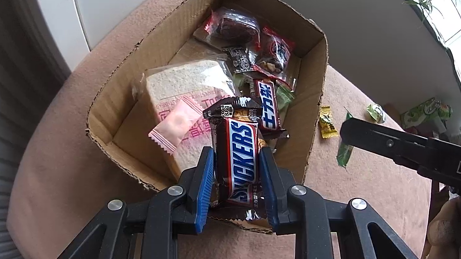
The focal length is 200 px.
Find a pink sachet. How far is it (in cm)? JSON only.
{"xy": [174, 128], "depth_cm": 14.3}
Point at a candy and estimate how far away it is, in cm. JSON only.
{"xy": [343, 155], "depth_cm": 12.1}
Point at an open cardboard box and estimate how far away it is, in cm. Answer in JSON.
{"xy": [319, 79], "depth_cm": 21.9}
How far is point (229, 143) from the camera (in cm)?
11.6
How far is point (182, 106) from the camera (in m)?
0.156
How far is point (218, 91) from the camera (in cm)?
18.6
